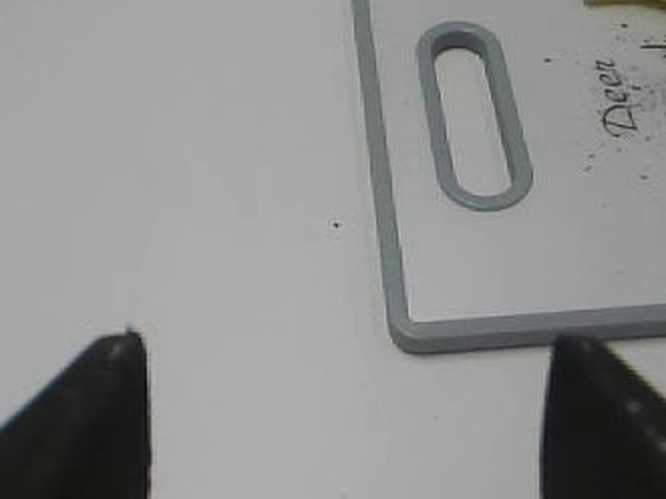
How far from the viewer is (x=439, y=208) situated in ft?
1.35

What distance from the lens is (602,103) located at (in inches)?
17.27

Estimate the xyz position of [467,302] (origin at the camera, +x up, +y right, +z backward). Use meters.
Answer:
(-0.020, 0.052, -0.387)

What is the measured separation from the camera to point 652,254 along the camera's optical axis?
395mm

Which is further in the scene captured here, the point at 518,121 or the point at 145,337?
the point at 518,121

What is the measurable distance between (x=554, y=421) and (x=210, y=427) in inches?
10.49

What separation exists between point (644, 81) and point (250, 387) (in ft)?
0.74

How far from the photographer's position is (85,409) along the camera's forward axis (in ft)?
0.32

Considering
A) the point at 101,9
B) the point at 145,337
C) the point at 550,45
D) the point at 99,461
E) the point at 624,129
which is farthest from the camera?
the point at 101,9

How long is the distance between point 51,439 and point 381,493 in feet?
0.89

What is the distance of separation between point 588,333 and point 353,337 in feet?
0.29

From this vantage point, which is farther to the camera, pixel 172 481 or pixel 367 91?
pixel 367 91

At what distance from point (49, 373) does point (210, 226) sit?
86 millimetres

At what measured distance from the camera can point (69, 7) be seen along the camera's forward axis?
0.50 meters

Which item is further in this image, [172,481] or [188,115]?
[188,115]

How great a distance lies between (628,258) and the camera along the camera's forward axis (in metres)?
0.39

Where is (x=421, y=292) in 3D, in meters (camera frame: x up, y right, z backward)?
(-0.017, 0.035, -0.390)

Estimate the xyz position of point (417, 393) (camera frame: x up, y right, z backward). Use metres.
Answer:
(-0.053, 0.031, -0.373)

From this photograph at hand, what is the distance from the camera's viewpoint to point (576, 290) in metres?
0.39

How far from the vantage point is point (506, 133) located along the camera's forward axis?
0.43m

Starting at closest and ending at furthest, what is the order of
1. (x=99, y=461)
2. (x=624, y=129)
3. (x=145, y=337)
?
(x=99, y=461) < (x=145, y=337) < (x=624, y=129)

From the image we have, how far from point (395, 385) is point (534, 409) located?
51 mm

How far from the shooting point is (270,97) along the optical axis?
45.5cm
